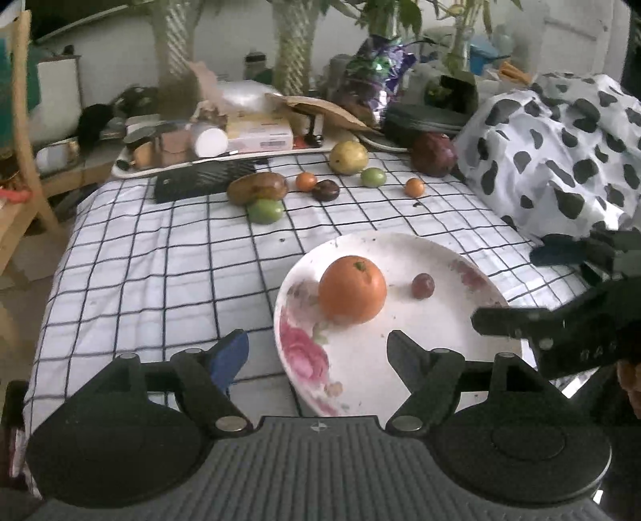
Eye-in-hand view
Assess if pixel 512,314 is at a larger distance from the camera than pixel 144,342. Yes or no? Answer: No
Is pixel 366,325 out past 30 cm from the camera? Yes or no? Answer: No
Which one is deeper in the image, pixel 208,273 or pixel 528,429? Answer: pixel 208,273
